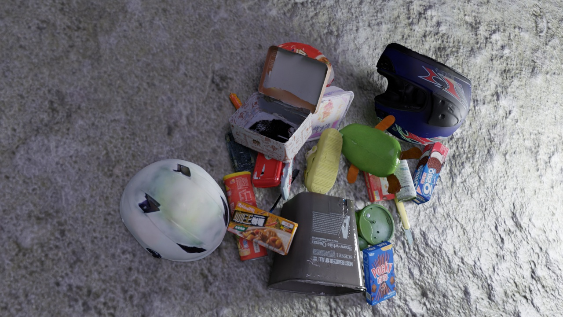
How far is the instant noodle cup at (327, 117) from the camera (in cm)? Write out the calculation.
Opposite edges: (336, 86), (307, 141)
Physical span ≈ 17.2 cm
Span in pixels = sqrt((336 - 307)^2 + (141 - 86)^2) = 62 px
Focal length ≈ 400 px
Depth = focal length * physical span / span in pixels = 400 * 17.2 / 62 = 111.0 cm
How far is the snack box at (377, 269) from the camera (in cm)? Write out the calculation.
Opposite edges: (377, 244), (381, 301)
Physical span ≈ 15.4 cm
Span in pixels = sqrt((381 - 377)^2 + (301 - 244)^2) = 57 px
Depth = focal length * physical span / span in pixels = 400 * 15.4 / 57 = 108.1 cm
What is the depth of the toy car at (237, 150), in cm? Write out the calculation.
Opposite edges: (230, 131), (242, 171)
Physical span ≈ 10.8 cm
Span in pixels = sqrt((242 - 230)^2 + (171 - 131)^2) = 42 px
Depth = focal length * physical span / span in pixels = 400 * 10.8 / 42 = 102.9 cm
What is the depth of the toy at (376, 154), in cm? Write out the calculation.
Opposite edges: (341, 152), (421, 152)
Physical span ≈ 22.7 cm
Span in pixels = 421 - 341 = 80 px
Depth = focal length * physical span / span in pixels = 400 * 22.7 / 80 = 113.5 cm
